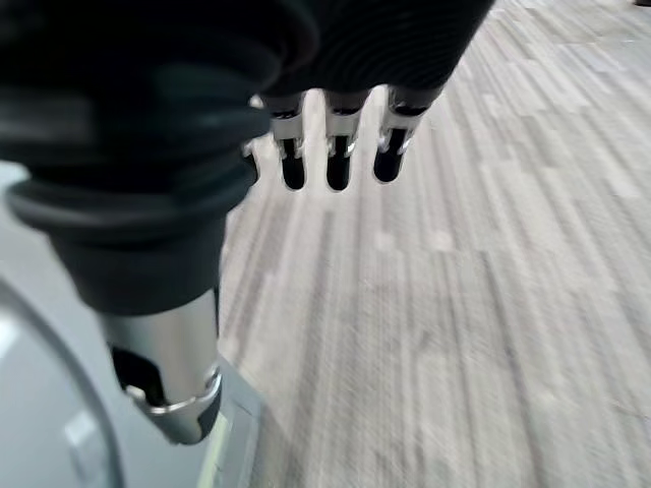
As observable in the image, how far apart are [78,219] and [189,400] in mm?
47

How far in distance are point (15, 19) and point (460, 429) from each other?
565 mm

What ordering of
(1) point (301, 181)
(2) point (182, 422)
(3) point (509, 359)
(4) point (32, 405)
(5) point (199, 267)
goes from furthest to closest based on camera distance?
(3) point (509, 359)
(1) point (301, 181)
(4) point (32, 405)
(2) point (182, 422)
(5) point (199, 267)

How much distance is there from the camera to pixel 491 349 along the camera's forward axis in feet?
1.718

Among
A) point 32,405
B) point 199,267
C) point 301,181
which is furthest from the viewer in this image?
point 301,181

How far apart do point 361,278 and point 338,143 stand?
48.0cm

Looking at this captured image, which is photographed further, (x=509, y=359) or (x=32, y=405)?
(x=509, y=359)

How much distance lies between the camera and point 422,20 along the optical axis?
73 mm

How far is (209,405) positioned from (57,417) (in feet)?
0.377

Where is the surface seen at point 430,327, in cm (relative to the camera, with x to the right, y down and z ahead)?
(20.9, 12.0, 55.6)

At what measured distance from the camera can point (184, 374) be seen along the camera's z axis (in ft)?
0.215

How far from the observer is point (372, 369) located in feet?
1.735

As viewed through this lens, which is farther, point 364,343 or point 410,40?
point 364,343

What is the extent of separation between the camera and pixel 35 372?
137 millimetres

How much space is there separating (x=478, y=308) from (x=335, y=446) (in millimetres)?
334

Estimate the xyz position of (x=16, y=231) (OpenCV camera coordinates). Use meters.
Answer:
(-0.132, -0.012, 0.144)

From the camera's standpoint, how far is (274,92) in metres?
0.085

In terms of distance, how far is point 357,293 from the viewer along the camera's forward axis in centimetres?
61.8

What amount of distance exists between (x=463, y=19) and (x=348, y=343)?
1.721ft

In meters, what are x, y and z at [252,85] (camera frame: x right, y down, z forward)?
(-0.009, -0.026, 0.049)

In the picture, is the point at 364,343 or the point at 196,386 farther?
the point at 364,343

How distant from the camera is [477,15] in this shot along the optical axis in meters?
0.089

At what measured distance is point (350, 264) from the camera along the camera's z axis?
2.182 feet
